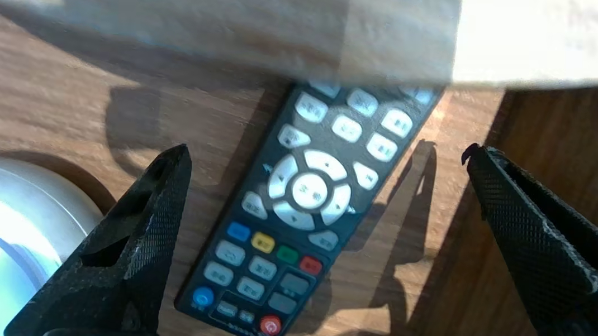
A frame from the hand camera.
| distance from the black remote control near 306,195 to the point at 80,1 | 4 inches |
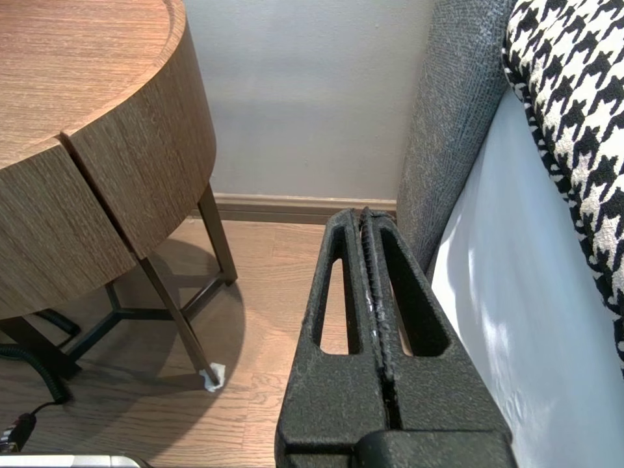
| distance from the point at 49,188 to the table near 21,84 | 4 inches |
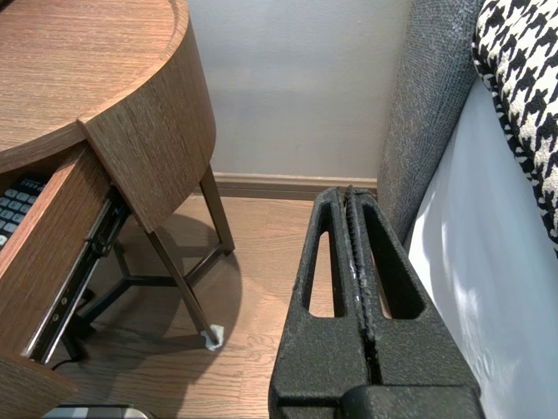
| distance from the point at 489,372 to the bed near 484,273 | 3 inches |
